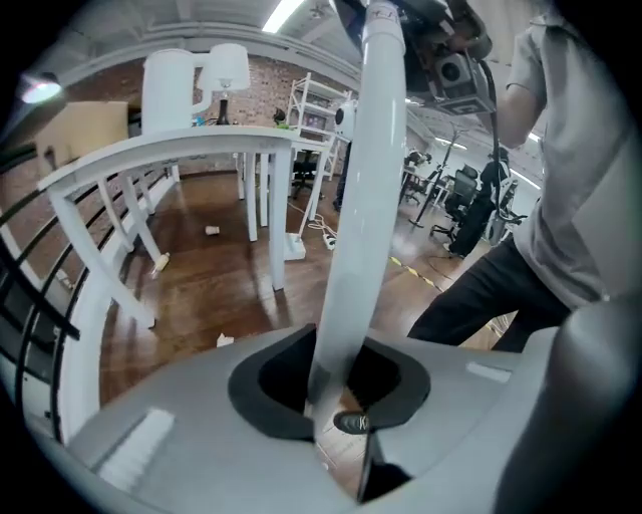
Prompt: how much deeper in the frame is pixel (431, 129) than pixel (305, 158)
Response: 197.2 centimeters.

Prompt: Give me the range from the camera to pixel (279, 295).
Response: 81.9 centimeters.

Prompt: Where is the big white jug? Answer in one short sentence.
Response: The white jug is on top of the white table.

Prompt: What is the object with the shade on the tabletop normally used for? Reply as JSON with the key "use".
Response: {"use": "giving light"}

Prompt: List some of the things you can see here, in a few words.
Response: Table, jug, lamp, shelf, office chair, person

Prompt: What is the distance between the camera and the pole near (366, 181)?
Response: 6.1 centimeters.

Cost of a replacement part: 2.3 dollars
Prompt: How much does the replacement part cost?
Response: 2.3 dollars

